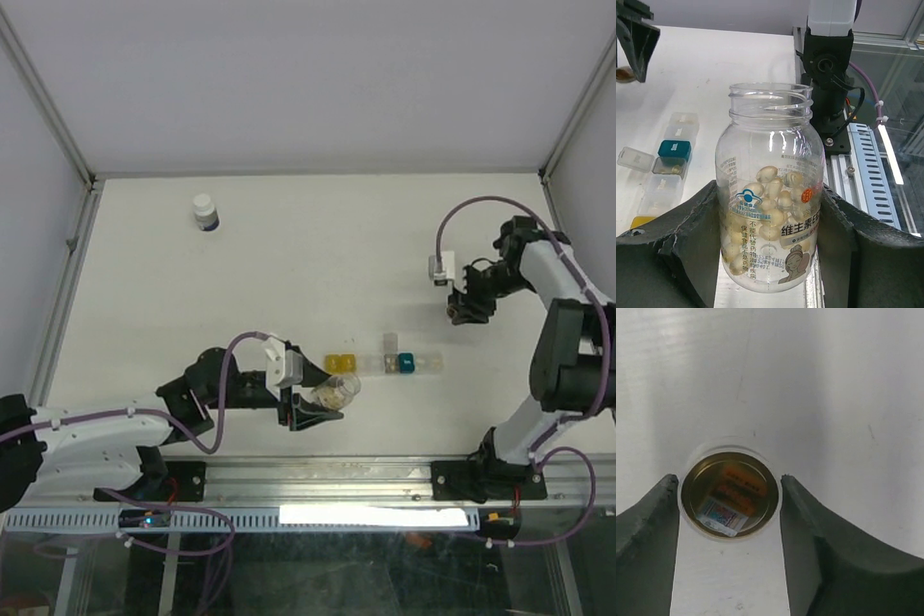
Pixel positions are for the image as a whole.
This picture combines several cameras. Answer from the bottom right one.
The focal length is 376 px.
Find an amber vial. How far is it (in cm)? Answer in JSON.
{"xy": [730, 492], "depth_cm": 13.8}
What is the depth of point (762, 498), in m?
0.140
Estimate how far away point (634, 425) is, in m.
0.201
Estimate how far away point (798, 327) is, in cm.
19.3
